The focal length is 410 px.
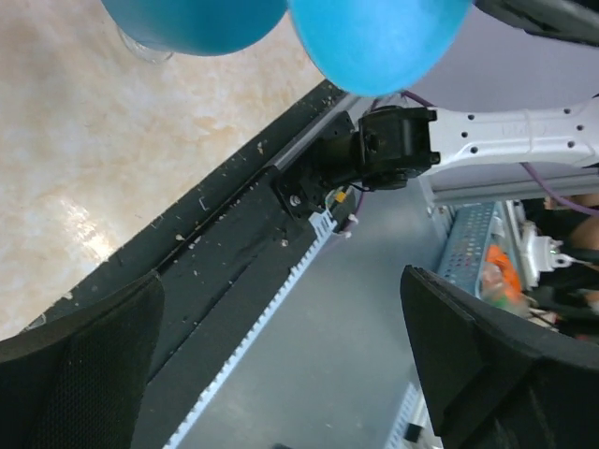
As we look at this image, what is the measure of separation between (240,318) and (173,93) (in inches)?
9.09

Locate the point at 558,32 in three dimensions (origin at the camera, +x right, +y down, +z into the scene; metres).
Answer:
(0.085, -0.064, 0.135)

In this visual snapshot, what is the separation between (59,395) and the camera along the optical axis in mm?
77

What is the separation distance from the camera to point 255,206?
0.448 m

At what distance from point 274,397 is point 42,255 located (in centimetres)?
28.7

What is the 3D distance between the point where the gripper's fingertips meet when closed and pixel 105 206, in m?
0.232

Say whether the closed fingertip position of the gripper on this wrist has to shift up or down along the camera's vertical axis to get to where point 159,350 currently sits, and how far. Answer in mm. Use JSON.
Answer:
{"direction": "down", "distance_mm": 90}

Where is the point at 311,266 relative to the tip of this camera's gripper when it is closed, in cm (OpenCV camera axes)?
(1.9, 3.3, 36.6)

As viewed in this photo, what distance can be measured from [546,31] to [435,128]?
0.976 feet

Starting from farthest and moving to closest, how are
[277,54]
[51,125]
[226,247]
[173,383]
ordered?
[277,54] > [226,247] > [173,383] > [51,125]

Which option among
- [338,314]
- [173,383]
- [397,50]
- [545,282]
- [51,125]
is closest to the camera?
[397,50]

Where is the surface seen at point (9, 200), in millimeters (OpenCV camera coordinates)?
(-199, -16, 269)

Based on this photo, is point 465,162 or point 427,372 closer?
point 427,372

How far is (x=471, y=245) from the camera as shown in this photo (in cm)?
82.6

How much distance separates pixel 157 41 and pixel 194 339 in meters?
0.265

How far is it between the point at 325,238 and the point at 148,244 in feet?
0.818

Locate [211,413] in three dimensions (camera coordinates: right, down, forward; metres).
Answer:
(-0.084, 0.182, 0.384)

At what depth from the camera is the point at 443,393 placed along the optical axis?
0.366 ft

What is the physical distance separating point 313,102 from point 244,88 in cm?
13.3

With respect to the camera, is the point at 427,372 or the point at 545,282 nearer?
the point at 427,372

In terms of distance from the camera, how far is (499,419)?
0.083m

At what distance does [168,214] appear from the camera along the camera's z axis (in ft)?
1.224

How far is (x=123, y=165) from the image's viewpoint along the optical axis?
1.095 ft

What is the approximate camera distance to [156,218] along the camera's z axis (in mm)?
363

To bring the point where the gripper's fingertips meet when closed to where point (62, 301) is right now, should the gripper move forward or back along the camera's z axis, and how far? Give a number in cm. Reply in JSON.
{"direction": "forward", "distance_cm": 14.5}

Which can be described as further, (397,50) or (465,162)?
(465,162)

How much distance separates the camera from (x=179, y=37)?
0.177 metres
